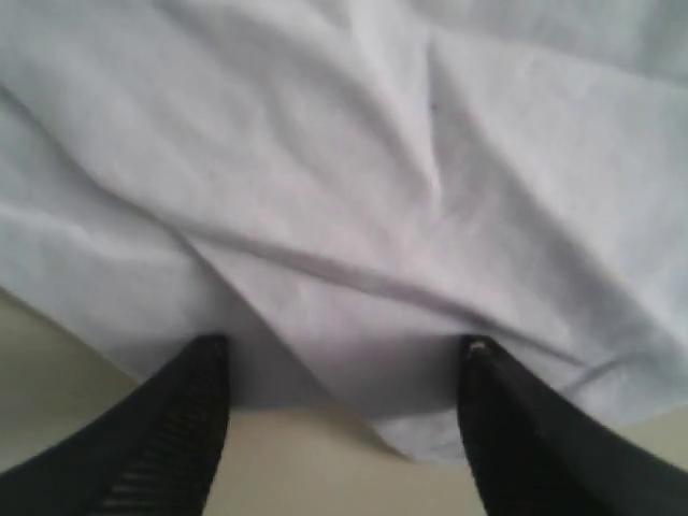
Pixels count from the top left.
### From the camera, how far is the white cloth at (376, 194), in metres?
0.110 m

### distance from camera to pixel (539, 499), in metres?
0.078 m

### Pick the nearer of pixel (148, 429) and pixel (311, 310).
Pixel (148, 429)

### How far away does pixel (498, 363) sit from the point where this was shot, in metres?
0.101 m

